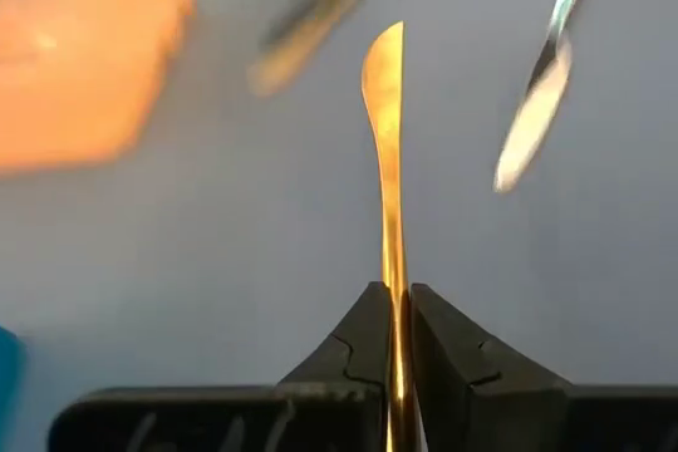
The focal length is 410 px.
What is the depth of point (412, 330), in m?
0.088
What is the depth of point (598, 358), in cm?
13.1
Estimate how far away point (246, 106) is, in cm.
22.9
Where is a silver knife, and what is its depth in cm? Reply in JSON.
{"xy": [538, 108], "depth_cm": 19.3}
